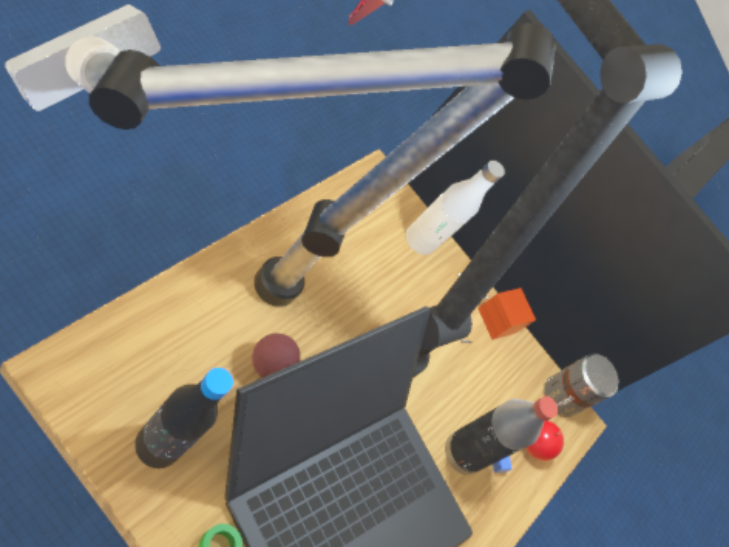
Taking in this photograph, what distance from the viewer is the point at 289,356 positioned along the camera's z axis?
1182 millimetres

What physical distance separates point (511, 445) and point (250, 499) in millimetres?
357

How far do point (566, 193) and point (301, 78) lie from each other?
1.179 ft

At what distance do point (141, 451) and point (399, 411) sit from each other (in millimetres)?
381

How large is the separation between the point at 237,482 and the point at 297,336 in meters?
0.25

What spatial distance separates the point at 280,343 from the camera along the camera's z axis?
1183 mm

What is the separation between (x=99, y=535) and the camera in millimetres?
1859

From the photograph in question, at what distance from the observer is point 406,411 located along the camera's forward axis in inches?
50.87

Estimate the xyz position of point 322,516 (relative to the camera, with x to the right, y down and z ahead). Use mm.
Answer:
(-54, 318, 1159)

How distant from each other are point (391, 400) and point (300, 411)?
18.9cm

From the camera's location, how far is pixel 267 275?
1.26 meters

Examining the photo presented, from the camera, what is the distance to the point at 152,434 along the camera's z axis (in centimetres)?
104.3

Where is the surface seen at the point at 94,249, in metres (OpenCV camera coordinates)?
(-0.653, -0.061, 2.132)

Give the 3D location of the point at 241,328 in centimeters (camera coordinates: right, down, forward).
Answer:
(-17.3, 7.7, 124.2)

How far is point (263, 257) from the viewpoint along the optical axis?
1.31m

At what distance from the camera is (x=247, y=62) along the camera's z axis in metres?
0.83

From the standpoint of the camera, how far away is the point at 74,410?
108.9 centimetres
